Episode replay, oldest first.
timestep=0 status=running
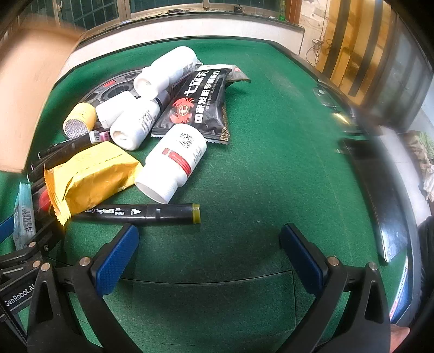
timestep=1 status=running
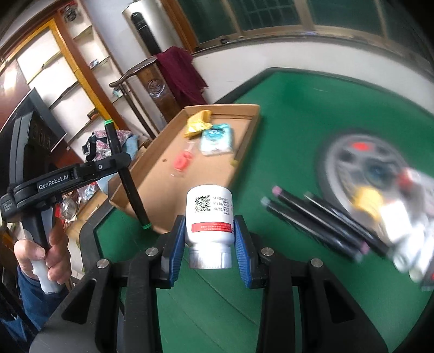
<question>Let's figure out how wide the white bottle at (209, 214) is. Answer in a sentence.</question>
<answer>I'd estimate 3.1 cm.</answer>
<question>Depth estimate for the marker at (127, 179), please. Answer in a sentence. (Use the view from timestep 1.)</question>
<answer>I'd estimate 19.0 cm.</answer>
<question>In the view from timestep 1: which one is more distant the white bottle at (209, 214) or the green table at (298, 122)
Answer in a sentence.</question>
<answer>The green table is deeper.</answer>
